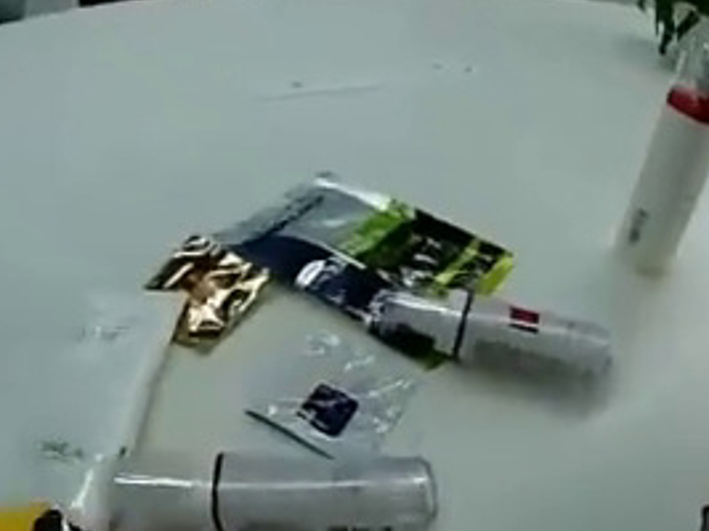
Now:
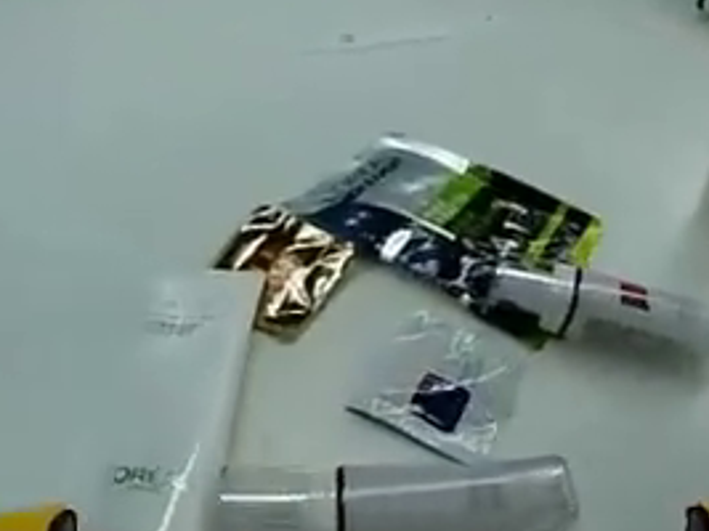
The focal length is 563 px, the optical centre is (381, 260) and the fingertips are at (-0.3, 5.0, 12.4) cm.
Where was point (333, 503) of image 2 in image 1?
[209, 485]
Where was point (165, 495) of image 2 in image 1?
[82, 476]
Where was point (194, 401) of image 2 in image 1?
[108, 398]
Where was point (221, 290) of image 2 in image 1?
[146, 307]
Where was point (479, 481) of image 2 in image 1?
[342, 477]
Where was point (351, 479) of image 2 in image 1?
[227, 465]
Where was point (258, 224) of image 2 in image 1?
[189, 252]
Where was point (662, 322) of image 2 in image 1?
[549, 344]
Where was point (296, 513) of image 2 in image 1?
[181, 495]
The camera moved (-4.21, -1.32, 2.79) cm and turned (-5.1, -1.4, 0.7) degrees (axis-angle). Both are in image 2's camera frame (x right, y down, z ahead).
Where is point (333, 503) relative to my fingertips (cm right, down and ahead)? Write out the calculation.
Same point in image 1: (209, 485)
Lens distortion: too large to triangulate
Estimated depth ~ 17.0 cm
Right of the camera ~ -1.6 cm
Down from the camera ~ 7.9 cm
Offset = (right, down, depth) - fingertips = (-1.6, 7.9, 17.0) - (-0.3, 5.0, 12.4) = (-1.3, 2.9, 4.6) cm
Between the fingers? no
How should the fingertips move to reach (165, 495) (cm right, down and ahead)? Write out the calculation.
Same point in image 1: (82, 476)
Lens distortion: too large to triangulate
Estimated depth ~ 16.5 cm
Right of the camera ~ -7.2 cm
Down from the camera ~ 7.8 cm
Offset = (right, down, depth) - fingertips = (-7.2, 7.8, 16.5) - (-0.3, 5.0, 12.4) = (-6.9, 2.8, 4.1) cm
Between the fingers? no
